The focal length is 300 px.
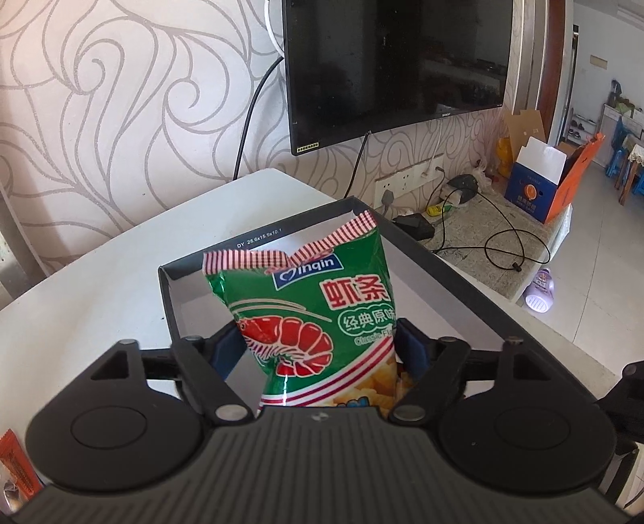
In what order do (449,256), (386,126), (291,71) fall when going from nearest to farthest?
(291,71)
(386,126)
(449,256)

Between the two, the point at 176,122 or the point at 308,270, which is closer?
the point at 308,270

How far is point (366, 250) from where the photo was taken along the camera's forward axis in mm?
144

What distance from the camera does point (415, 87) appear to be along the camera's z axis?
21.56 inches

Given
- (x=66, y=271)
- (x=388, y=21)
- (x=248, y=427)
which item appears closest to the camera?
(x=248, y=427)

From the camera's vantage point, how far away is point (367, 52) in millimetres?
426

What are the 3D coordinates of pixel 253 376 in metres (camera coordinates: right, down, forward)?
(-0.042, 0.076, 0.172)

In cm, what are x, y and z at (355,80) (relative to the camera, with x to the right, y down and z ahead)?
(5.7, -29.0, 44.6)

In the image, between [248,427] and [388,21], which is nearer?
[248,427]

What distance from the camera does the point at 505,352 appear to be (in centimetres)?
8.1

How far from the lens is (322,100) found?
1.419ft

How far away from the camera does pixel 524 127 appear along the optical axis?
3.196 ft

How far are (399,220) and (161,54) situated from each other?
720mm

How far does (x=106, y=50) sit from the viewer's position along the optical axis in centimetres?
25.2

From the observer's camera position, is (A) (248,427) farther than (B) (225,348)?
No

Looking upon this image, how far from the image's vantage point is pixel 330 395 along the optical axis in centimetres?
9.9

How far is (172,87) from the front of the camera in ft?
1.14

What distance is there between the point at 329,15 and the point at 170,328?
45.0cm

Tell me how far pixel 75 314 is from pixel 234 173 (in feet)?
1.09

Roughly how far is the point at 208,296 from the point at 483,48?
0.94m

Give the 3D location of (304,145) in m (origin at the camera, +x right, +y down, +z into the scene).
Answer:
(-0.027, -0.171, 0.458)

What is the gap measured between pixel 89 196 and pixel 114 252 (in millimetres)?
155

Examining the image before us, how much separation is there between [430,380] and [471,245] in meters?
0.87
